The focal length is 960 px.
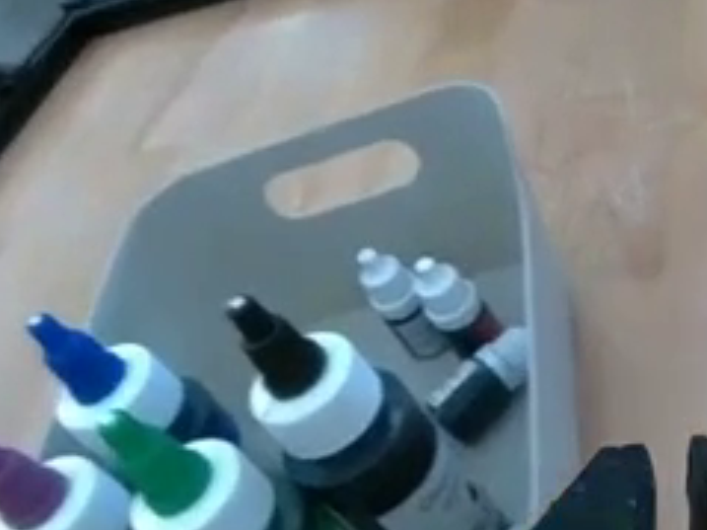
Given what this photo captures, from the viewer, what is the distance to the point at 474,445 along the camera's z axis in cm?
31.2

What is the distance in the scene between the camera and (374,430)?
229 mm

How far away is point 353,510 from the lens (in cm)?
23.5

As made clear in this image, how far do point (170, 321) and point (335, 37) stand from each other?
276 millimetres

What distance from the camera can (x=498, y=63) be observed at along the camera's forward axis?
480 millimetres

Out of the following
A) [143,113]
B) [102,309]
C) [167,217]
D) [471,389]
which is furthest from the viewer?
[143,113]

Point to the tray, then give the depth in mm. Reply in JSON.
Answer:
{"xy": [474, 199], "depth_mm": 340}

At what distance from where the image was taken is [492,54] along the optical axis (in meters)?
0.487

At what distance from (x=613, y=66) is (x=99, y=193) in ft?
0.985

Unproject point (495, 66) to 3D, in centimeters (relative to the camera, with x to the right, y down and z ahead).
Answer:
(7.1, -9.9, 47.9)

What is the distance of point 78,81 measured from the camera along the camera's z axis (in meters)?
0.712

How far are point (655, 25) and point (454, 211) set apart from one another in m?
0.169

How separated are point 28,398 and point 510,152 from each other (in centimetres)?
27.5

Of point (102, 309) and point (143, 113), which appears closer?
point (102, 309)

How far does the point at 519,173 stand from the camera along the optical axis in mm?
293

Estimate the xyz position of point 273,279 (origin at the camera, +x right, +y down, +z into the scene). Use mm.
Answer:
(-29, 6, 381)

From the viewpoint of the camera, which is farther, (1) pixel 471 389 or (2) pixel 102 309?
(2) pixel 102 309

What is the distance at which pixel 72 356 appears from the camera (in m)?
0.254
